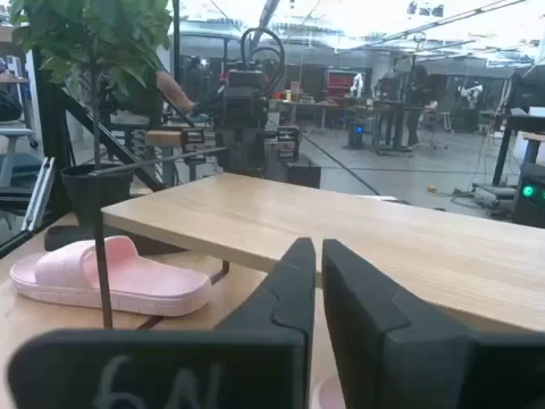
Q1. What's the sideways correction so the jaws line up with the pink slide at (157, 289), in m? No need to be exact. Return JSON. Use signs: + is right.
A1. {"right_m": -0.15}

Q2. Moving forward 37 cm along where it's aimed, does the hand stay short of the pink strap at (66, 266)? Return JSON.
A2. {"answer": false}

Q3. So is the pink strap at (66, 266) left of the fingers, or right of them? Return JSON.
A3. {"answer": "left"}

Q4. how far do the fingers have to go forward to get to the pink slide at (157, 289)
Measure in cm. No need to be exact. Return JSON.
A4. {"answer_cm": 27}

